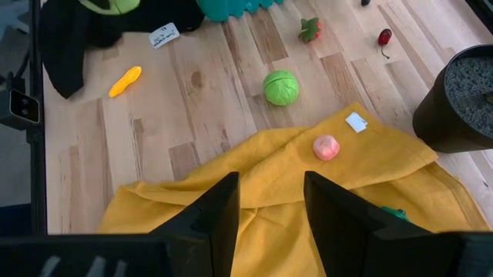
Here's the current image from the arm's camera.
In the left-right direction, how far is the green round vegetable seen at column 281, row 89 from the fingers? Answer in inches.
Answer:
1.2 in right
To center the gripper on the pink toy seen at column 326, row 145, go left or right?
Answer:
Right
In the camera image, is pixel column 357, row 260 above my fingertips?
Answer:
No
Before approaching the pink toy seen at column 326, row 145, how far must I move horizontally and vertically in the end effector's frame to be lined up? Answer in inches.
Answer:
3.3 in right, 2.4 in down
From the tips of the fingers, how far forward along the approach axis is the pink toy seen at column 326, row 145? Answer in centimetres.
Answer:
About 19.7 cm
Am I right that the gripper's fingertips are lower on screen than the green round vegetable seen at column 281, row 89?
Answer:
Yes
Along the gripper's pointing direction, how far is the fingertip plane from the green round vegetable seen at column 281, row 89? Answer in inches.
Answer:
About 9.9 in
